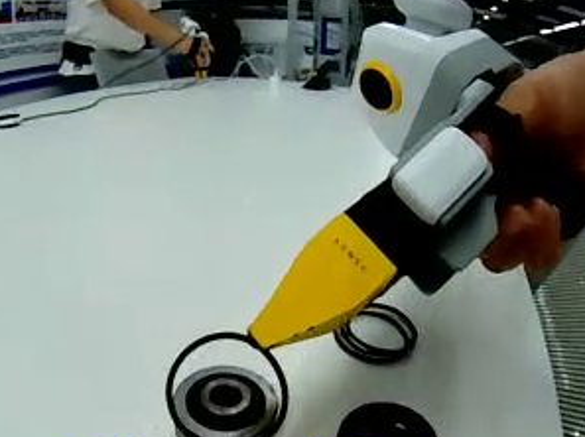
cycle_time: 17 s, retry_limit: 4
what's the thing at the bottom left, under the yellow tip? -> A round metal part with a black ring
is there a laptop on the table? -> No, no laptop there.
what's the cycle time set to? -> The cycle time is 17 s.
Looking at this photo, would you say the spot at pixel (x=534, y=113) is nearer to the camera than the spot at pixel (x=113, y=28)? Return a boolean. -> True
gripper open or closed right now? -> Closed, or nearly so.
